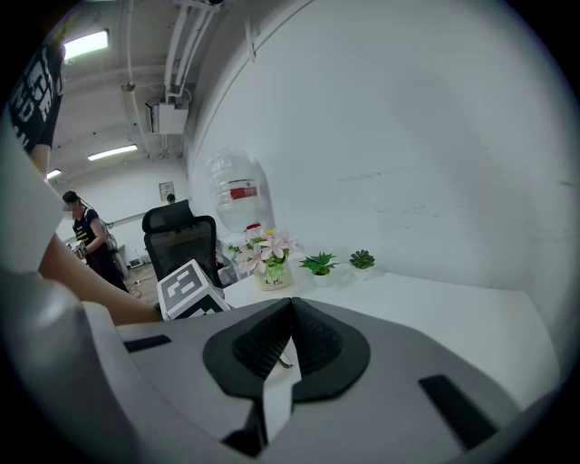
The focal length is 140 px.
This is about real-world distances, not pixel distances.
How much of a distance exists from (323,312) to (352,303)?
11.06 inches

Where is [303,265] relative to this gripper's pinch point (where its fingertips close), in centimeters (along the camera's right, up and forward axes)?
(4.3, -5.0, 28.1)

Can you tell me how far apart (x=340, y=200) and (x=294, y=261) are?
303mm

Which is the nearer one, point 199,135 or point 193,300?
point 193,300

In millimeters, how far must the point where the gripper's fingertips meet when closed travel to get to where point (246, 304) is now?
317

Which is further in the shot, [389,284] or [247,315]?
[389,284]

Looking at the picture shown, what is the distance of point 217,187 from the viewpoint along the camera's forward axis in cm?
68.9

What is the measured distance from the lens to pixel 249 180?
29.26 inches

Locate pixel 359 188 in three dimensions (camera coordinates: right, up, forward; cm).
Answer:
(23.4, 14.5, 42.7)

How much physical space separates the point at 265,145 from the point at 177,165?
4698 mm

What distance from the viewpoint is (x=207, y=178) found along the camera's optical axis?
2.301ft

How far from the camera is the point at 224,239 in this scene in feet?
2.55

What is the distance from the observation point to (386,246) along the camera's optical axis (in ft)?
1.32

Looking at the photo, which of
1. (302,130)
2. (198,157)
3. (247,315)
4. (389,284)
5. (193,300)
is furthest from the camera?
(198,157)

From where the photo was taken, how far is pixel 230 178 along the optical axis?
680 millimetres

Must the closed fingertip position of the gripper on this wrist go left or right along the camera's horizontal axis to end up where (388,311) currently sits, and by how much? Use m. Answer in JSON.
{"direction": "right", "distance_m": 0.225}

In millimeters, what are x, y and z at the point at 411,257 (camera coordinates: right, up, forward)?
(382, -87, 345)

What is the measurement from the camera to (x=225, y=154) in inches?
26.09

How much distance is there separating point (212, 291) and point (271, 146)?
0.76 meters

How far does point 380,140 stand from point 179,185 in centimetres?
513.1

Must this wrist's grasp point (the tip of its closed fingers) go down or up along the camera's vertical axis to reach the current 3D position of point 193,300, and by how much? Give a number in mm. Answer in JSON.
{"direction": "down", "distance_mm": 20}

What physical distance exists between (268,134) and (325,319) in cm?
85.0

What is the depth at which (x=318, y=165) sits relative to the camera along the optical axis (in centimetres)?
51.5

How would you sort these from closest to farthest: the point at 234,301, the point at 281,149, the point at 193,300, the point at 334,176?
1. the point at 193,300
2. the point at 234,301
3. the point at 334,176
4. the point at 281,149

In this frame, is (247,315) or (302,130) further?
(302,130)

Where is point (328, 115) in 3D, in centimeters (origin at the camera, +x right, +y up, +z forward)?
(14.2, 43.4, 41.7)

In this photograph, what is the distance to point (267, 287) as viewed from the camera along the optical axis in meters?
0.40
